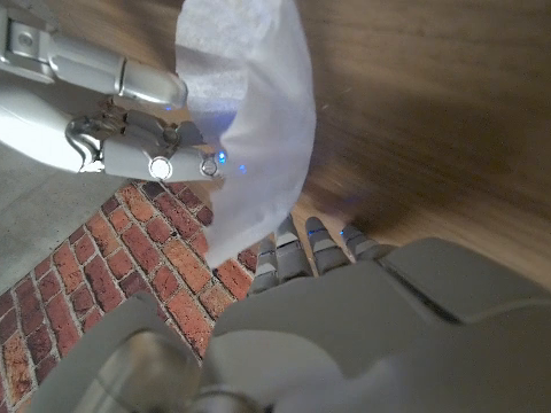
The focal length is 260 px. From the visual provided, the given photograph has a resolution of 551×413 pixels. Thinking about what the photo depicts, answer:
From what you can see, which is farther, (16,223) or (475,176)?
(16,223)

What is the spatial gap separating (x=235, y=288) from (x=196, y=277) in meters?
0.116

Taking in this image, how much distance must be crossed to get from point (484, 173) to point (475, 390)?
8.9 cm

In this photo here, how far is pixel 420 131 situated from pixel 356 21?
4.9cm

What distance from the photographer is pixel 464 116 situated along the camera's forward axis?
0.335 feet

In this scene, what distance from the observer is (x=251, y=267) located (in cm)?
65.2

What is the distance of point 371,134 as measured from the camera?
0.448 ft

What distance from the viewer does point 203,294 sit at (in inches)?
24.86

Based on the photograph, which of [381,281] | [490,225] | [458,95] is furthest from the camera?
[490,225]

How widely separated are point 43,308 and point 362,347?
978 mm

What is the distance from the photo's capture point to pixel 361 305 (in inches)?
2.49

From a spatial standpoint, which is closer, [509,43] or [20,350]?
[509,43]

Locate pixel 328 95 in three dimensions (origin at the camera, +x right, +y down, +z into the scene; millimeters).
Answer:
(26, -52, 135)

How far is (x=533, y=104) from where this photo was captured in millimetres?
87

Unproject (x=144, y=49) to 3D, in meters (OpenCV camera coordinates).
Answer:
(-0.159, -0.173, 0.294)

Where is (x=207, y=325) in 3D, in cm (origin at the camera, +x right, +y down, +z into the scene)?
(-16.5, 26.2, 59.0)

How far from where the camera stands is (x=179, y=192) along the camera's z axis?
0.829m

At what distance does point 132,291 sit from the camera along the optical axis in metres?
0.662

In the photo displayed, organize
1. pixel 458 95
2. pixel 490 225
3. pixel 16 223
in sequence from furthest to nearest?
1. pixel 16 223
2. pixel 490 225
3. pixel 458 95

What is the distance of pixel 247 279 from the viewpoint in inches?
25.14

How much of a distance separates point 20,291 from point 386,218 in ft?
3.516

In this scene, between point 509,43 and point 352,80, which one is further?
point 352,80

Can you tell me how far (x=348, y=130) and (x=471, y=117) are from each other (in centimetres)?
5.4
